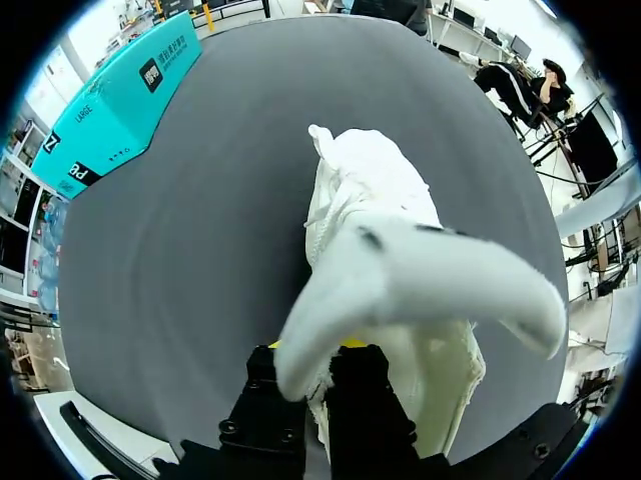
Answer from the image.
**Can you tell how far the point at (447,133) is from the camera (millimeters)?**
Roughly 225 mm.

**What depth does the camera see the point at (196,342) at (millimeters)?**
Roughly 156 mm.

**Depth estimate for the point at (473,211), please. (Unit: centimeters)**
Roughly 19.4 cm.

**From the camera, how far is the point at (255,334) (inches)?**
Roughly 6.3 in.

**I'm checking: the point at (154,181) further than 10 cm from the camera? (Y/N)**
Y.

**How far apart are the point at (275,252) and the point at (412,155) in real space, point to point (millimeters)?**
Roughly 183 mm.

